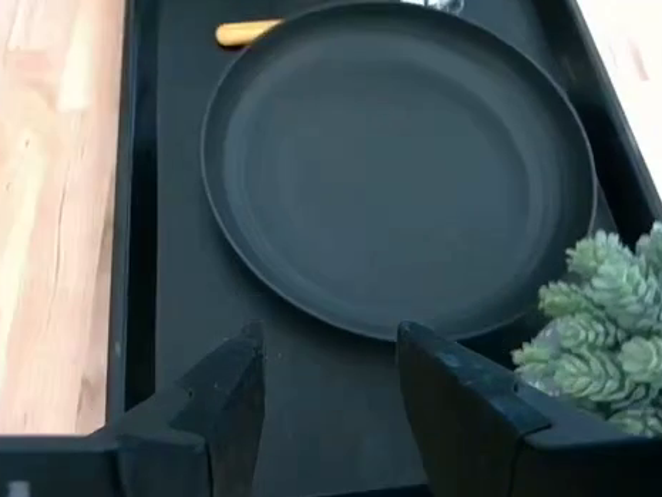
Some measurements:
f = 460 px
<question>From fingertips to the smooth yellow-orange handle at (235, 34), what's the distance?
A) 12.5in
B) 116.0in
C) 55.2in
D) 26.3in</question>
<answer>A</answer>
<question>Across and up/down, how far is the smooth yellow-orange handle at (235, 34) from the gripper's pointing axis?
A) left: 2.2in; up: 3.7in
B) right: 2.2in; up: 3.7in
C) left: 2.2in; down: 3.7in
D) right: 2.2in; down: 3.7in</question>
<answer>A</answer>
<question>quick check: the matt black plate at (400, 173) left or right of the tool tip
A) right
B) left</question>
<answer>A</answer>
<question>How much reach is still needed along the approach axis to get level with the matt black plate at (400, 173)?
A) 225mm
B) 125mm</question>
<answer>A</answer>
